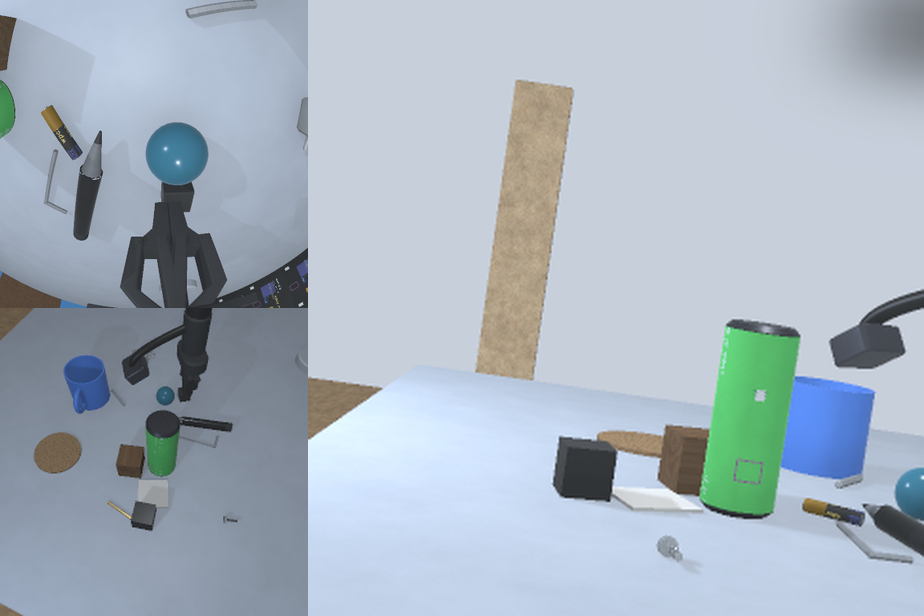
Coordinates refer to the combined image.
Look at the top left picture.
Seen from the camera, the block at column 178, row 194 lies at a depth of 11.9 centimetres.
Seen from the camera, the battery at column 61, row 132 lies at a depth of 10.6 centimetres.
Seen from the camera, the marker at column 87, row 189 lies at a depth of 12.1 centimetres.
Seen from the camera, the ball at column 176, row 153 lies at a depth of 8.5 centimetres.
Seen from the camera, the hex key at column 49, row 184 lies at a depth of 13.6 centimetres.
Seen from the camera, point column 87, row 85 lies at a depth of 10.0 centimetres.
